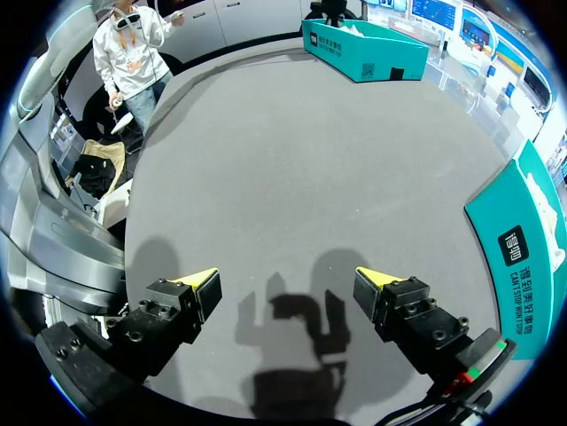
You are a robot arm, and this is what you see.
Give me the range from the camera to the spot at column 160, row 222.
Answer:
27.6 centimeters
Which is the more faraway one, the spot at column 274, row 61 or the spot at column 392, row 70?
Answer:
The spot at column 274, row 61
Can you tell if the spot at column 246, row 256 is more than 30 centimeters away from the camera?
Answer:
No
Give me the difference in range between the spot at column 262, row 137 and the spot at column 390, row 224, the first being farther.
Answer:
10.4 centimeters
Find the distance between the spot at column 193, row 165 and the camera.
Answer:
32.5 centimeters
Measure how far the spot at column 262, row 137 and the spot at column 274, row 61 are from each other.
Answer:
42.6 centimeters
